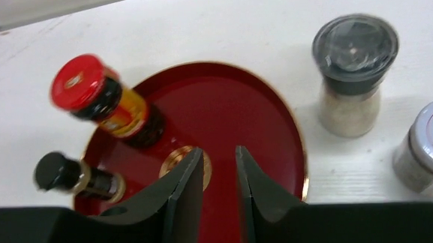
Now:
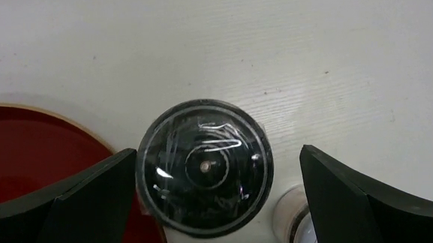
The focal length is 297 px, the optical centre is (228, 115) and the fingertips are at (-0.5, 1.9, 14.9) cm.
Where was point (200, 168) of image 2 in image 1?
[350, 51]
